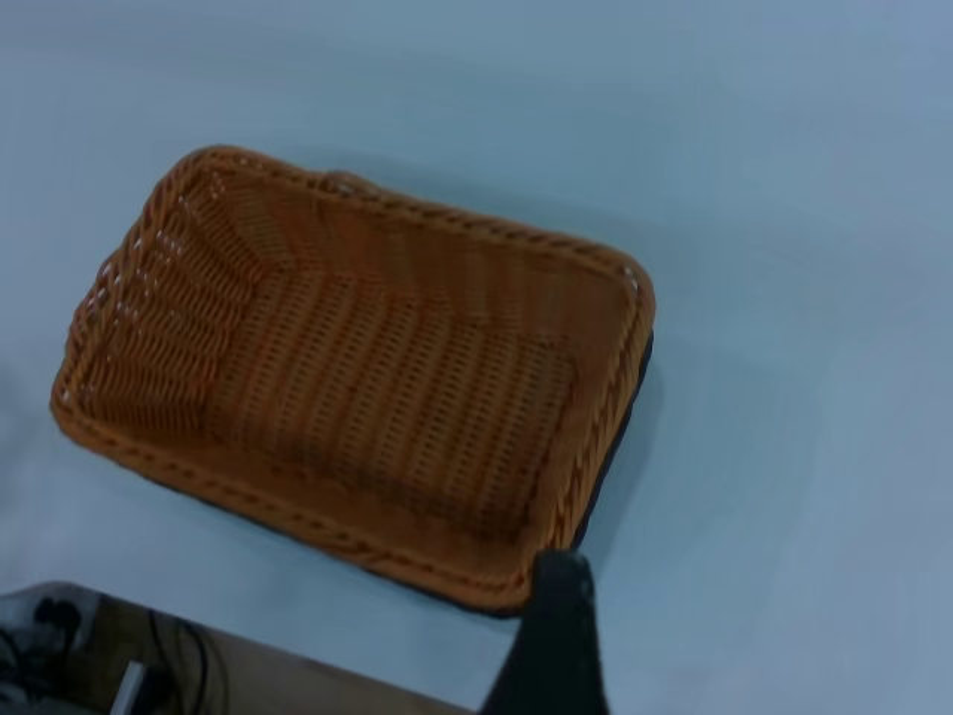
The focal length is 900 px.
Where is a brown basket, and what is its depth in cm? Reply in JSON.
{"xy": [373, 373], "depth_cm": 59.5}
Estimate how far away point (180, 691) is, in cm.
137.2
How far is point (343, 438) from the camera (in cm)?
58.4
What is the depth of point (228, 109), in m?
0.737
